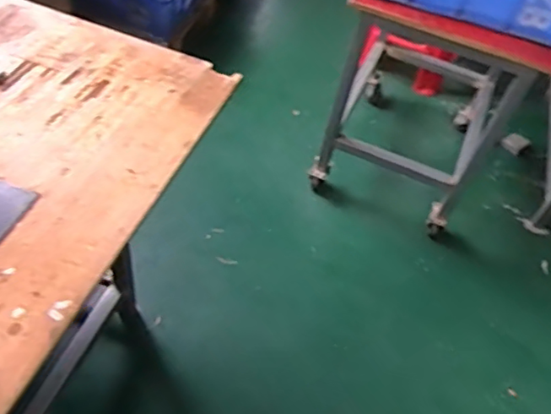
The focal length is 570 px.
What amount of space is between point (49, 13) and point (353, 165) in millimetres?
987

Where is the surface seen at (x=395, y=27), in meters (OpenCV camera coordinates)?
(0.290, -0.435, 1.386)

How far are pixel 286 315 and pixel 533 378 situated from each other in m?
0.68

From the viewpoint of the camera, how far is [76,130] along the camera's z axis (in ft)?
3.15

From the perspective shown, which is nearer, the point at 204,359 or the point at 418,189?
the point at 204,359

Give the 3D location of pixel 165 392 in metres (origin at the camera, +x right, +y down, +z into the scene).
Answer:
(-0.274, 0.462, 1.409)

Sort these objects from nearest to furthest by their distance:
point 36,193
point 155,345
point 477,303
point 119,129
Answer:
point 36,193 < point 119,129 < point 155,345 < point 477,303

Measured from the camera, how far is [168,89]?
1058 mm

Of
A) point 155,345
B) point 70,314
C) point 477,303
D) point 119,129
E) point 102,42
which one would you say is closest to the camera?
point 70,314

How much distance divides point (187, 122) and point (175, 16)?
3.906ft

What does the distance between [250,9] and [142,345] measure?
5.945ft

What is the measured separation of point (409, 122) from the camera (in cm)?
220.7

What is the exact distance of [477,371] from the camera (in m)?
1.57

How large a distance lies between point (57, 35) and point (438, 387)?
127.0 cm

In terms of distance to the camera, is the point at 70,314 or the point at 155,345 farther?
the point at 155,345

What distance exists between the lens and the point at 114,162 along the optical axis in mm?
933

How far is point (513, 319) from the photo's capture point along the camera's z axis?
163.6 centimetres

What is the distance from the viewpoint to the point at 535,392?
1523 mm

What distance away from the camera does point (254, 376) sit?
1.47 m

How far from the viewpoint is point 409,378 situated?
1.54 metres

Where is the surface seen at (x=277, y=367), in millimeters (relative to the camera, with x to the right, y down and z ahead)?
(4, 425, 1500)

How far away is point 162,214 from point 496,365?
102.1cm

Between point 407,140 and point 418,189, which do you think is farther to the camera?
point 407,140
